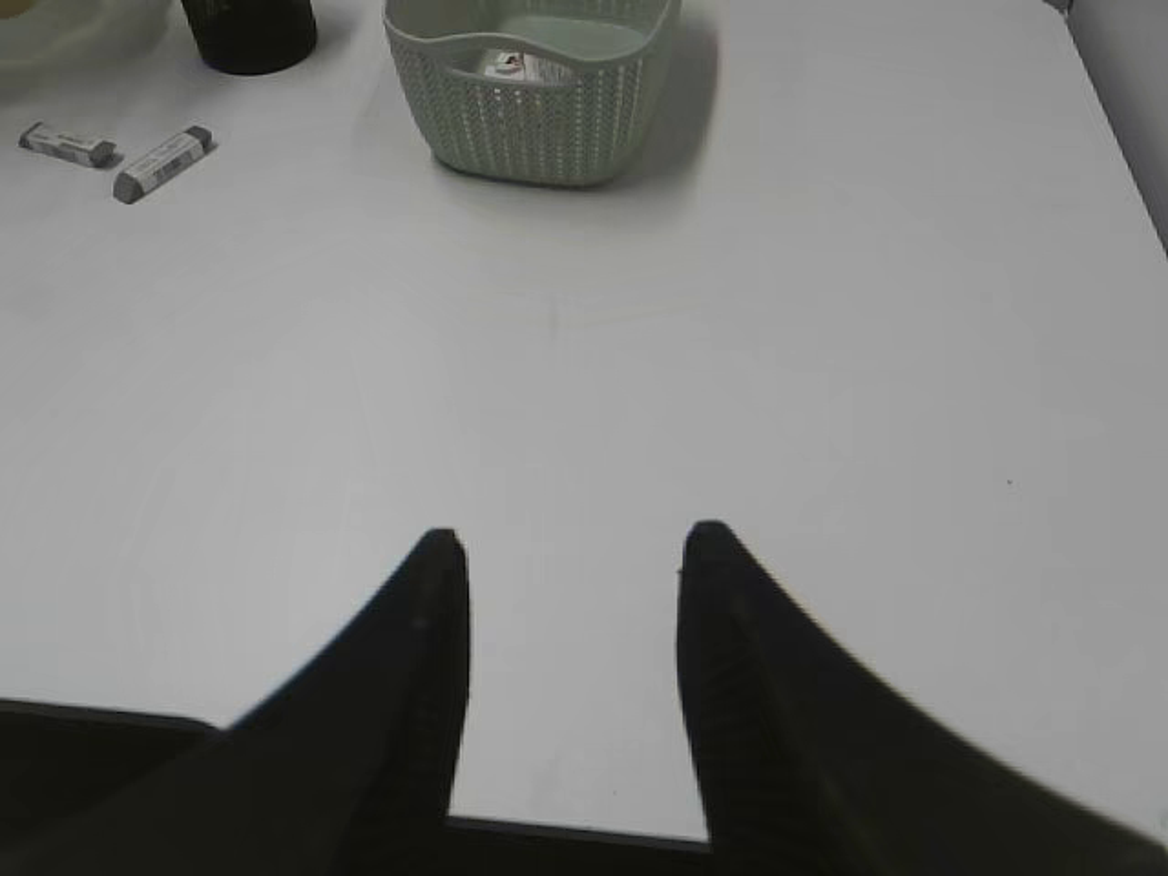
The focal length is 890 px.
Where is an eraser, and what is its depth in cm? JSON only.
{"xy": [168, 159], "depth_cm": 51.2}
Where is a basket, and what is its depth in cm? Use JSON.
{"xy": [537, 92], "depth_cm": 45.3}
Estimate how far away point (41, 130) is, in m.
0.53
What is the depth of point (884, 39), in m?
0.60
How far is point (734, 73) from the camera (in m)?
0.58
